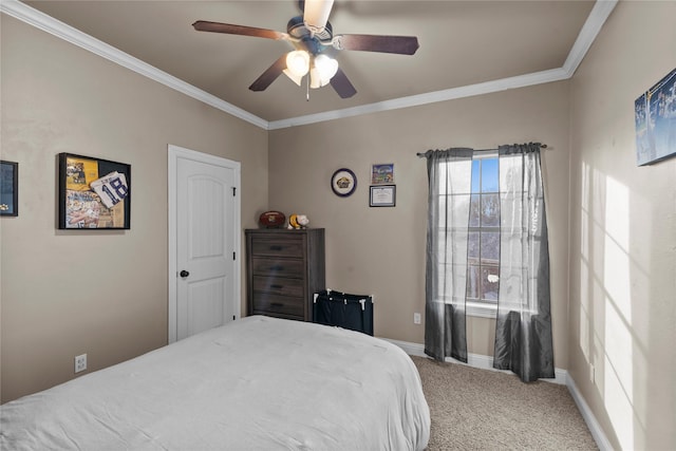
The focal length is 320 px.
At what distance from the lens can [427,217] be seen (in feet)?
10.3

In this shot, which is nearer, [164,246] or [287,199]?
[164,246]

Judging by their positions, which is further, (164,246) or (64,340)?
(164,246)

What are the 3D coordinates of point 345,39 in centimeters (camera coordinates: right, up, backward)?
(4, 100, -172)

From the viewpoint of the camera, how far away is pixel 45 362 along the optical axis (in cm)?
204

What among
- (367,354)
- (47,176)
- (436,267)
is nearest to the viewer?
(367,354)

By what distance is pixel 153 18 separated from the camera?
6.62 feet

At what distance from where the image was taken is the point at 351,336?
200 centimetres

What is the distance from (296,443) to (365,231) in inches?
101

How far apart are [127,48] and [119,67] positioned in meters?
0.18

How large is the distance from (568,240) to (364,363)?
7.04 ft

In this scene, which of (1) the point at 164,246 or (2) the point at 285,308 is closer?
(1) the point at 164,246

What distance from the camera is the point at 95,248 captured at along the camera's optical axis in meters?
2.29

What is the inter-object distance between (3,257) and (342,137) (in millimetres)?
2915

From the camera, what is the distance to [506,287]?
279cm

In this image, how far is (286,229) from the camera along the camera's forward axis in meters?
3.45

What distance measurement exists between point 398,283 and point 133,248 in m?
2.44

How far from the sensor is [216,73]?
2.73 m

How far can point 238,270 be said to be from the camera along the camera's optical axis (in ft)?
11.9

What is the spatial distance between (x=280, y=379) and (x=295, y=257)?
79.5 inches

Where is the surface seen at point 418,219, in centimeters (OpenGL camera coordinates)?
(82, 6, -324)

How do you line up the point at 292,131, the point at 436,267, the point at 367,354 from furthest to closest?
the point at 292,131
the point at 436,267
the point at 367,354

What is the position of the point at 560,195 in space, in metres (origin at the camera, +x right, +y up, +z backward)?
(1.87, 0.25, -2.69)
